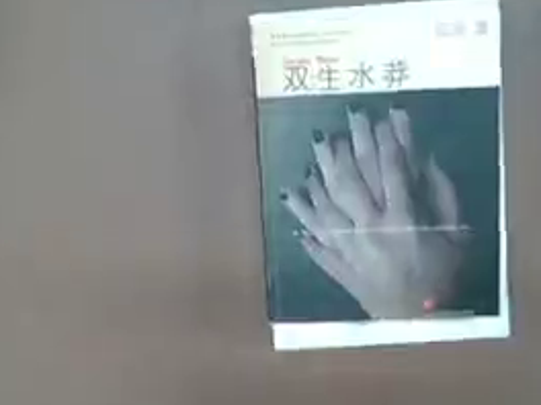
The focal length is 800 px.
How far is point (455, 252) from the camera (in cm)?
56.2
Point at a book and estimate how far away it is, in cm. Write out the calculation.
Position in the image: (378, 95)
Opposite edges: (374, 5), (394, 342)
Span in pixels = sqrt((394 - 374)^2 + (342 - 5)^2) = 338 px
True span: about 23.6 cm
Depth = focal length * true span / span in pixels = 800 * 23.6 / 338 = 55.9 cm
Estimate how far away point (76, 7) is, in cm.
59.2
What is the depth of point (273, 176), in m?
0.562
